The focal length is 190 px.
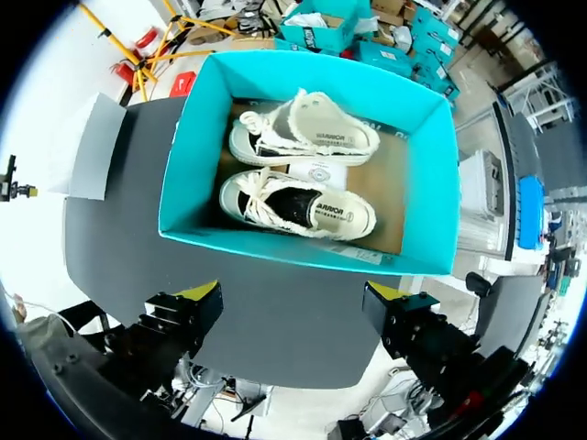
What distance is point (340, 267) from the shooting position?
7.79 inches

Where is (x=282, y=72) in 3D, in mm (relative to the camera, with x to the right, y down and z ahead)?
(-21, -232, 243)

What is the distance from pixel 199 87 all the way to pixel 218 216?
231 mm

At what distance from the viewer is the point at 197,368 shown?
838 millimetres

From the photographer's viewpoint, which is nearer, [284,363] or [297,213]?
[297,213]

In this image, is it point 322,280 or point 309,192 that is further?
point 322,280

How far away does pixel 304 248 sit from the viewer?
24.9 centimetres

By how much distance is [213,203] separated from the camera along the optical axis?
34.1 centimetres

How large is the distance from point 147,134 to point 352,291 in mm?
614

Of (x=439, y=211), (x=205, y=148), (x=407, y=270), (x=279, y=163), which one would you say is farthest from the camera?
(x=279, y=163)

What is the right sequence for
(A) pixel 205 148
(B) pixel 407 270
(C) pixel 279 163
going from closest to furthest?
1. (B) pixel 407 270
2. (A) pixel 205 148
3. (C) pixel 279 163

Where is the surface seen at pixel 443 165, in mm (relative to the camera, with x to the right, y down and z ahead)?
(239, -85, 234)

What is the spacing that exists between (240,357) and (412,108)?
0.62m

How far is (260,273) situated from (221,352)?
0.780ft

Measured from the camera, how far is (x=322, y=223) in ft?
1.04

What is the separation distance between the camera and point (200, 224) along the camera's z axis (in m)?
0.30

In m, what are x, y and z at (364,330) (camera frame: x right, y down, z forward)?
(0.152, 0.244, 0.349)

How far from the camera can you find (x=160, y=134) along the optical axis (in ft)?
1.16

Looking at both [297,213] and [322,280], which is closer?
[297,213]

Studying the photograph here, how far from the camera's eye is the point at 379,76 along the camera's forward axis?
21.2cm

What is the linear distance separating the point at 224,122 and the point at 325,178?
225mm

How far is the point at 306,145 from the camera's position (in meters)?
0.24

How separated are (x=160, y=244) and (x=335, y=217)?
0.38 m
